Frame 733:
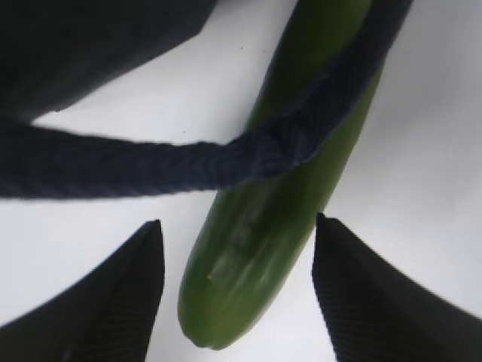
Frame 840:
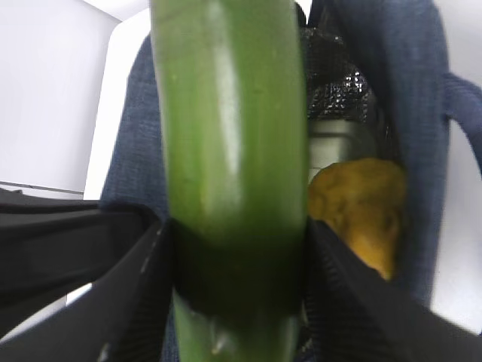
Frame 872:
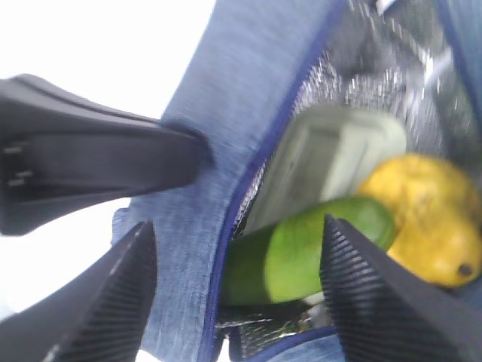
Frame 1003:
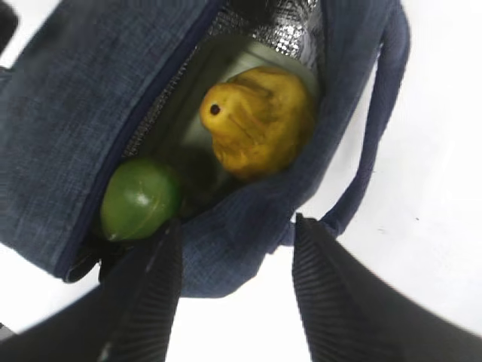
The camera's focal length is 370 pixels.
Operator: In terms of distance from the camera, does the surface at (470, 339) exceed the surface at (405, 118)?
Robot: no
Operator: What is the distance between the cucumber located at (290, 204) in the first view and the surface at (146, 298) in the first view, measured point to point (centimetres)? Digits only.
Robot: 6.3
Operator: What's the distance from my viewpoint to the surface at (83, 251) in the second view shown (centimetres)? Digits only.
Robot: 15.1
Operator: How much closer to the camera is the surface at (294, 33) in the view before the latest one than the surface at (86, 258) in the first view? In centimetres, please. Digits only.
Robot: 6.7
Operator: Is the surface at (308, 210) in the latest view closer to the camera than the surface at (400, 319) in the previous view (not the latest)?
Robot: no
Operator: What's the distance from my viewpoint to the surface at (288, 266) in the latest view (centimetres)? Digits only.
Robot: 32.9
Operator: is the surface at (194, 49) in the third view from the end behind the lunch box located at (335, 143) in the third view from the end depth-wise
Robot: no
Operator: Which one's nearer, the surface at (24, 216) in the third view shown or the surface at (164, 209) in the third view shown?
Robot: surface at (24, 216) in the third view shown
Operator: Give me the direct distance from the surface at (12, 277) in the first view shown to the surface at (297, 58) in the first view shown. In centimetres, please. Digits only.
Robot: 21.6
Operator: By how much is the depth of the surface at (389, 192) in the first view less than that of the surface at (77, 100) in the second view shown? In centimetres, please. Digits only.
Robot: 43.8
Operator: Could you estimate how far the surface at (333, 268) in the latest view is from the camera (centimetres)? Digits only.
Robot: 8.7
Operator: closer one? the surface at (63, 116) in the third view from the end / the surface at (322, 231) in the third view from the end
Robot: surface at (322, 231) in the third view from the end
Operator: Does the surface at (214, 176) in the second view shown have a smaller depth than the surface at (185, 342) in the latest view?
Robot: yes
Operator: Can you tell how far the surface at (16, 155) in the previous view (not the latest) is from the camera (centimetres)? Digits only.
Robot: 14.0
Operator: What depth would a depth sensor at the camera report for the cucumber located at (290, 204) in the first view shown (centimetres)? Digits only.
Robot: 13.9
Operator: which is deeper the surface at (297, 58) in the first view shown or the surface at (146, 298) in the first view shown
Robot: surface at (297, 58) in the first view shown
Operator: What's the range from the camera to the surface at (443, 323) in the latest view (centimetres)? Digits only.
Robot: 6.6
